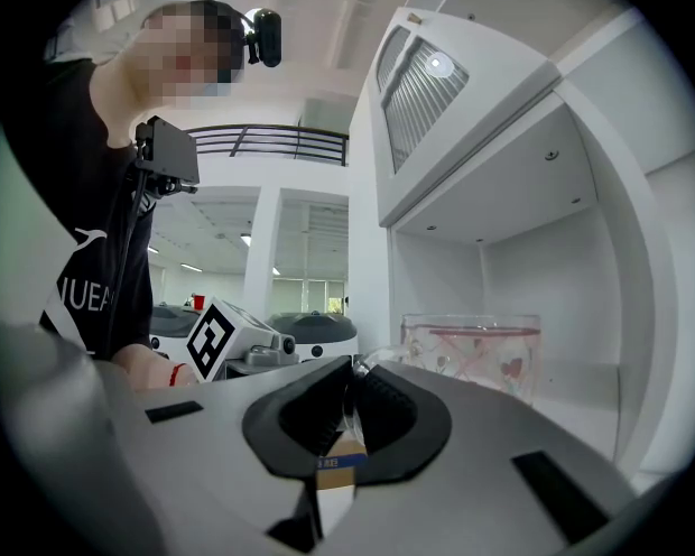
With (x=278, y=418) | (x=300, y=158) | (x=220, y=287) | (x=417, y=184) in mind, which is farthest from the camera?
(x=220, y=287)

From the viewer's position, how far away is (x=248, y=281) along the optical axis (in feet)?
4.773

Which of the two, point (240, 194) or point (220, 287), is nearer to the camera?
point (240, 194)

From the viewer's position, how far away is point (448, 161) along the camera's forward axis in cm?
13.7

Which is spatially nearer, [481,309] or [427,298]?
[427,298]

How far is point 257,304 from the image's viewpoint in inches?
56.81

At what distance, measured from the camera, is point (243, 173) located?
5.202ft

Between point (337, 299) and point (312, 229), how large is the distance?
2.831 metres

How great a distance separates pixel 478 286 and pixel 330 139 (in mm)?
2897

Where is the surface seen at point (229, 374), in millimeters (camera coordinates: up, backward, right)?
(-74, -105, -91)

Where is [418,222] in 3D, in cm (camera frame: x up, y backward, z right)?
(8.3, -23.4, 10.6)

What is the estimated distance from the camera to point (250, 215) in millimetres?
2425

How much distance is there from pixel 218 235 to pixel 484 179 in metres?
4.078

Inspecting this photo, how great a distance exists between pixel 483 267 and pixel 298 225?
9.257ft

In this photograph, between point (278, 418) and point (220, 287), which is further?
point (220, 287)

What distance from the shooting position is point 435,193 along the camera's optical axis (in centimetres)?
17.3

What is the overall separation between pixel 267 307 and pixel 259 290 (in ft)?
0.575

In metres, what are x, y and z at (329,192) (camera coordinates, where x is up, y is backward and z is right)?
(0.977, -1.798, -0.215)

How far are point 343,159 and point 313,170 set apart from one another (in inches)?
25.65

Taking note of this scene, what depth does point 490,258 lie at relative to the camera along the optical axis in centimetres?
30.2

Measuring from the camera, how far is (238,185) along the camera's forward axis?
1.556 meters

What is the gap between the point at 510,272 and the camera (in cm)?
25.8

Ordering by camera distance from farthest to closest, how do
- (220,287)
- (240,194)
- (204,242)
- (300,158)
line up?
(220,287)
(204,242)
(300,158)
(240,194)
